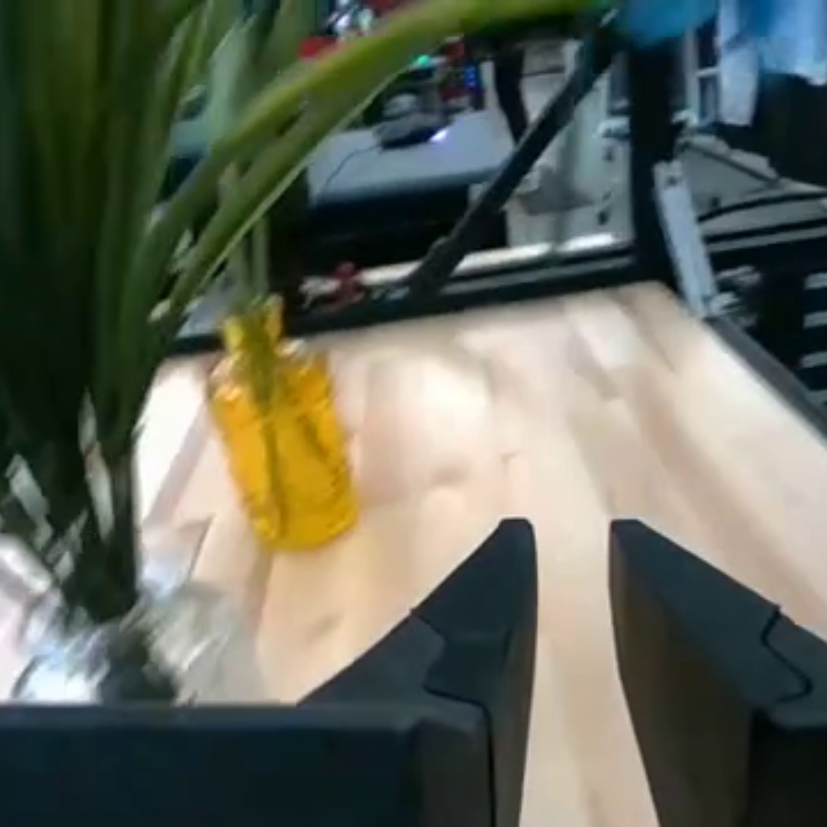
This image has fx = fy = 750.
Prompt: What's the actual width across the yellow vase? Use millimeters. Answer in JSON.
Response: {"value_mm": 58}

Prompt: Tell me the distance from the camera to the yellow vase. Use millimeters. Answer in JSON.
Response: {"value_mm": 382}

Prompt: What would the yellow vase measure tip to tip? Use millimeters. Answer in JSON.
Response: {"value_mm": 128}

